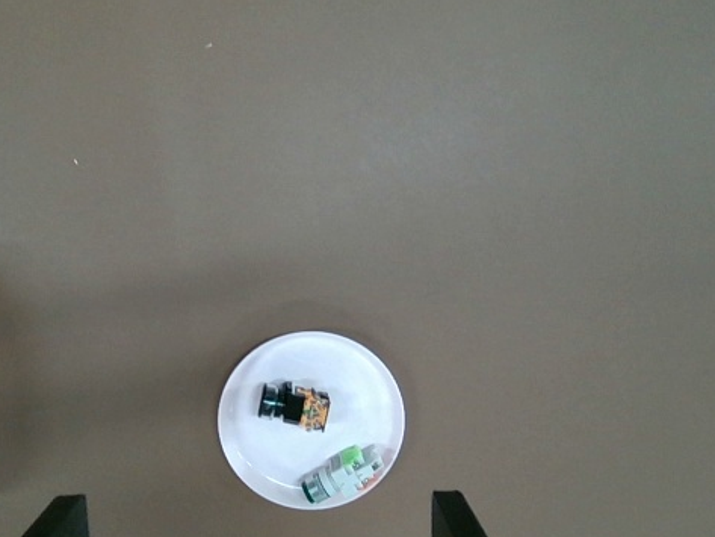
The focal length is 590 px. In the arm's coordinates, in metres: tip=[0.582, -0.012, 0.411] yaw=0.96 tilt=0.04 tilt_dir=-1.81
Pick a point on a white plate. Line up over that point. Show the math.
White plate: at (269, 454)
Where the gripper would land: (297, 297)
Gap right in the image ~ -0.028 m
Gap up in the image ~ -0.162 m
Image right, in the arm's axes = (cos(yaw), sin(yaw)) = (cos(0.96), sin(0.96)) = (0.574, 0.819)
Image up, in the arm's axes = (-sin(yaw), cos(yaw)) = (-0.819, 0.574)
Move = gap right * image right + gap up * image up = -0.028 * (0.574, 0.819) + (-0.162) * (-0.819, 0.574) = (0.117, -0.116) m
Goal = tip + move = (0.582, -0.012) + (0.117, -0.116) = (0.699, -0.128) m
Length of the move = sqrt(0.117**2 + (-0.116)**2) = 0.165 m
Lined up to begin with (within 0.02 m)? 0.165 >= 0.02, so no
